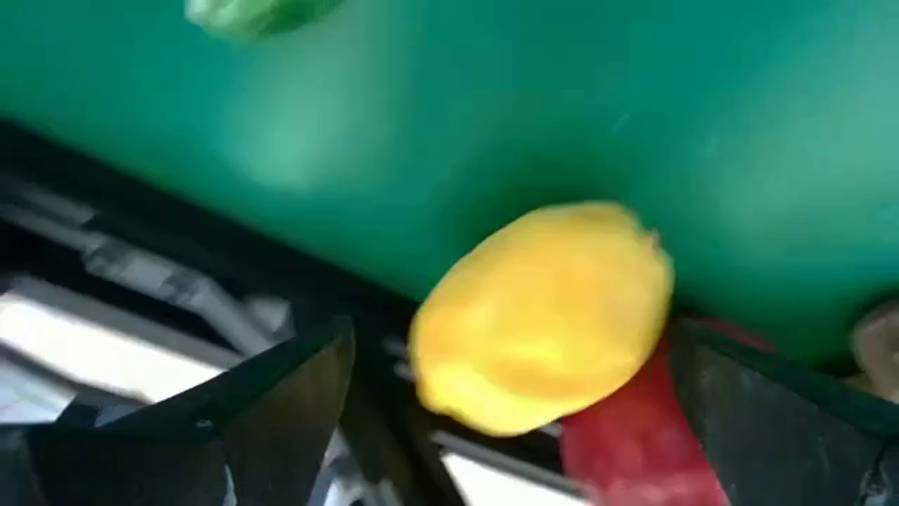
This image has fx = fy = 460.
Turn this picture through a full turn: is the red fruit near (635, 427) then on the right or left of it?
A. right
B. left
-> A.
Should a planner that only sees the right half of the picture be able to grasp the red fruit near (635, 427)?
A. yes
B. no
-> A.
